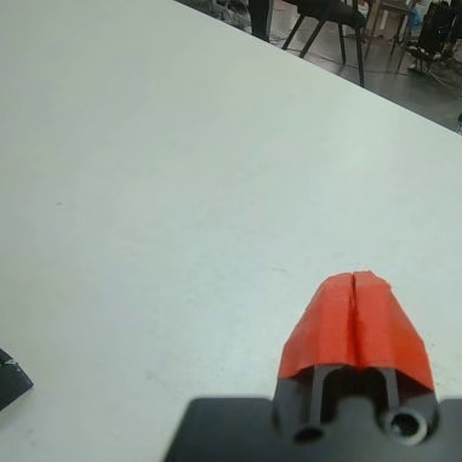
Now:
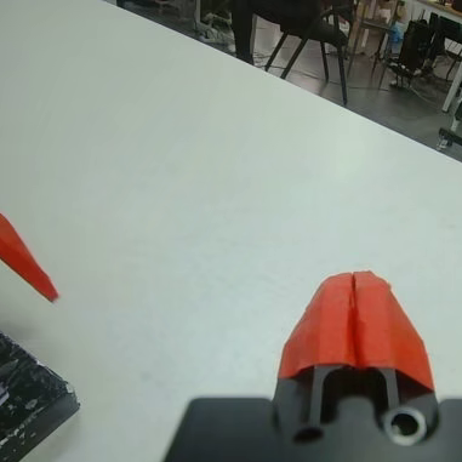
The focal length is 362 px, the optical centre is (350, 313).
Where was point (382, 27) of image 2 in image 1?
[402, 8]
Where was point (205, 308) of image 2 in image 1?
[210, 298]
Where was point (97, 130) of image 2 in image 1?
[105, 110]
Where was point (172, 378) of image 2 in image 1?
[173, 372]
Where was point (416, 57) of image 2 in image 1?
[436, 40]
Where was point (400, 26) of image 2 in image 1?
[420, 8]
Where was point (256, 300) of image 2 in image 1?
[263, 290]
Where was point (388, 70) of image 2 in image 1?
[407, 54]
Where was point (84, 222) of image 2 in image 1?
[87, 205]
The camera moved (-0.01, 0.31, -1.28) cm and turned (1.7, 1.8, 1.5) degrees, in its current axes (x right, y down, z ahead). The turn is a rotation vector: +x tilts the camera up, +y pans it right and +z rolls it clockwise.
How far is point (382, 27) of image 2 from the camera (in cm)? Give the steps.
Match in image 1: (402, 8)
Lens distortion: small
With the camera's turn undone = (402, 8) rotated by (-1.7, -1.8, -1.5) degrees = (382, 26)
Parallax in y = 26 - 27 = -1 px, too small to triangulate
Depth ≈ 372.0 cm
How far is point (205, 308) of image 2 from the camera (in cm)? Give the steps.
Match in image 1: (210, 298)
Lens distortion: small
With the camera's turn undone = (210, 298) rotated by (-1.7, -1.8, -1.5) degrees = (197, 312)
Parallax in x = 197 - 205 = -8 px, too small to triangulate
Depth ≈ 22.5 cm
